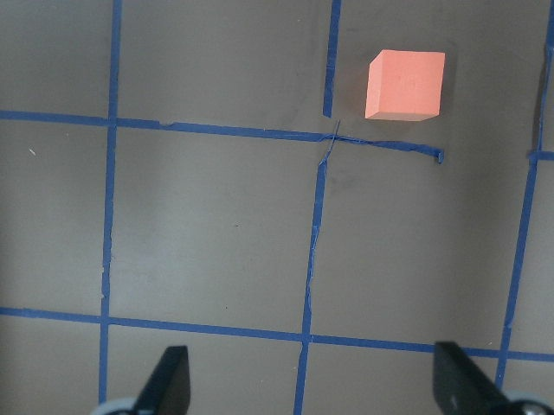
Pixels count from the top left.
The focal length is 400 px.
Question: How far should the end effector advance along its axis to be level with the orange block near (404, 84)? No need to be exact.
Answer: 25 centimeters

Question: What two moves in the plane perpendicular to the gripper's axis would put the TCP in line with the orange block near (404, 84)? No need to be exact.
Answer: Right: 11 centimeters, up: 15 centimeters

